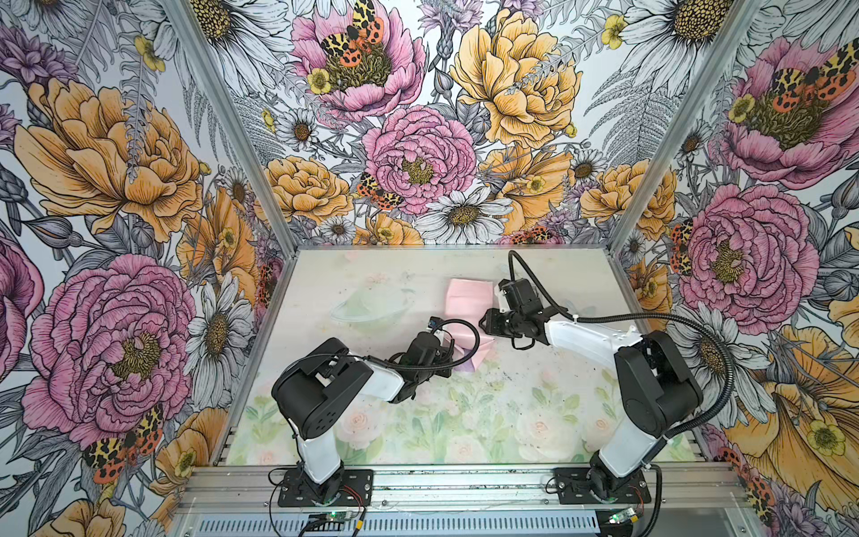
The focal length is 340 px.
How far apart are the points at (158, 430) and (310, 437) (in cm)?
44.3
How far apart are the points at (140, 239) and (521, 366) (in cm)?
91.2
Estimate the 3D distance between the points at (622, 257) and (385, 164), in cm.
91.0
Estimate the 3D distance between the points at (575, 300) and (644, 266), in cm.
26.4
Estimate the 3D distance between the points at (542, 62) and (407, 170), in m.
0.46
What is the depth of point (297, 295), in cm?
111.7
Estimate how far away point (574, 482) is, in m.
0.75
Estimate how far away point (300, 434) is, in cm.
50.1
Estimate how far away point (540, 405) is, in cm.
87.6
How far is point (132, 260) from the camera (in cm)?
62.8
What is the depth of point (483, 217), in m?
1.20
